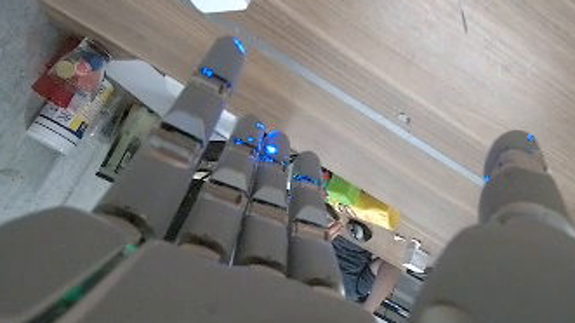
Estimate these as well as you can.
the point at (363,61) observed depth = 15.5 inches
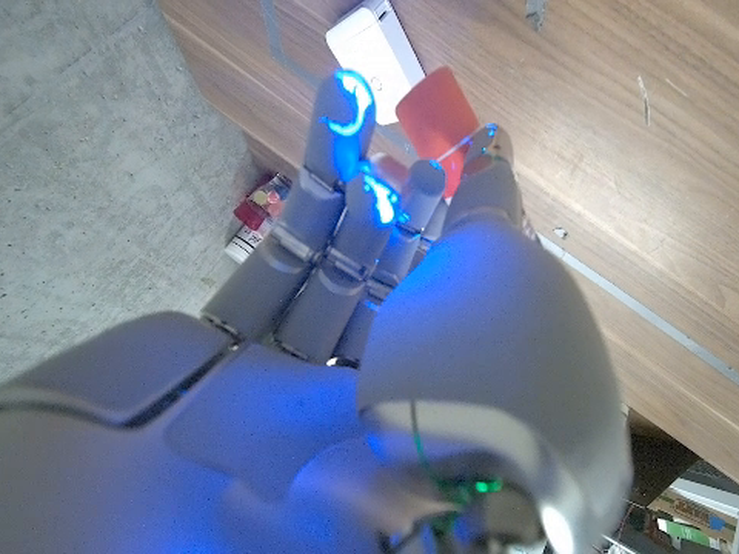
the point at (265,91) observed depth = 21.6 inches
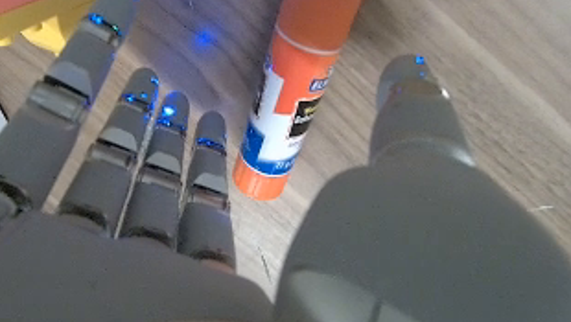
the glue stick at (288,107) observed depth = 6.6 inches
